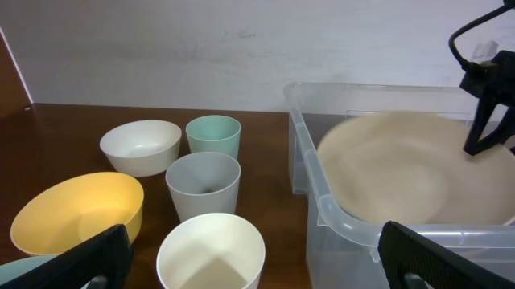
For the white cup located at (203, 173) to end up at the container located at (342, 255), does it shift right or left? Answer: right
For the white bowl located at (140, 144), the stationary target, which direction must the container located at (342, 255) be moved horizontally in the image? Answer: left
Is the white bowl located at (140, 144) slimmer than 20 centimetres? Answer: Yes.
In the image, is the white cup up or down from the container located at (342, 255)? Answer: up
If someone slid the container located at (342, 255) over to the white bowl located at (140, 144), would it travel up or down in the frame? Answer: up
From the camera's viewpoint, does the white cup sit closer or farther than the container located at (342, 255)? Answer: farther
depth check: moving the white bowl located at (140, 144) to the container located at (342, 255), does it go closer to the camera or farther from it? Answer: closer
